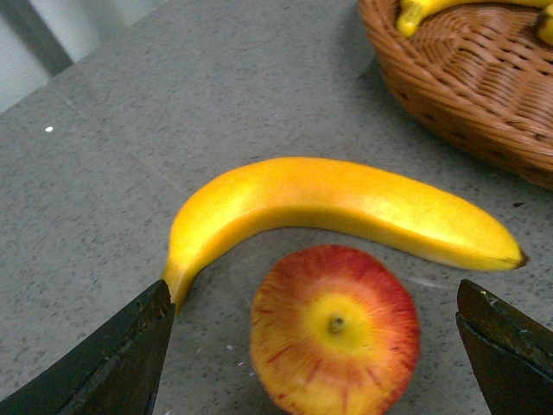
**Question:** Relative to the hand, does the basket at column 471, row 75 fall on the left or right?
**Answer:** right

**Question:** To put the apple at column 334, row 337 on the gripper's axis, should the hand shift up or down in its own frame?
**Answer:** down

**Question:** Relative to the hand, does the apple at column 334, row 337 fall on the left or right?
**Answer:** right

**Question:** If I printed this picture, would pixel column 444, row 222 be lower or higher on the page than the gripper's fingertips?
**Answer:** higher

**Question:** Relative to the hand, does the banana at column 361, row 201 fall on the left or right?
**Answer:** right

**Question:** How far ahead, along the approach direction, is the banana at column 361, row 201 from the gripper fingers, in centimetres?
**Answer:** 8.2 cm

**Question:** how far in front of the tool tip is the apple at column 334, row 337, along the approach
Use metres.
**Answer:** 0.008 m

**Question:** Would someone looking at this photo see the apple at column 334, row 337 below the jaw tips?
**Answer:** yes

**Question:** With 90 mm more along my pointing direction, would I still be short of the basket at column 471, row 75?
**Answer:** yes

